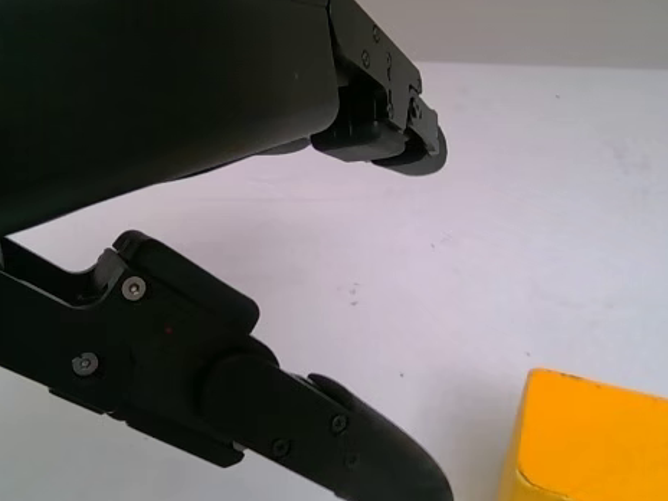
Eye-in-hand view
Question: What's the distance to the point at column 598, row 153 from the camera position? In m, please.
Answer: 0.352 metres

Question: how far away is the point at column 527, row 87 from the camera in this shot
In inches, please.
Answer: 16.6 inches

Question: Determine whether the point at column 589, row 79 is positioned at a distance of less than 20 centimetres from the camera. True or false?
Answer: false

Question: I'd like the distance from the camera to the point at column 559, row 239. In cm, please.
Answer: 29.0 centimetres

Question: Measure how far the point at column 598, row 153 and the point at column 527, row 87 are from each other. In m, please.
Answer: 0.094 metres

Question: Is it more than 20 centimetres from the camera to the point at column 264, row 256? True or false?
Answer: true

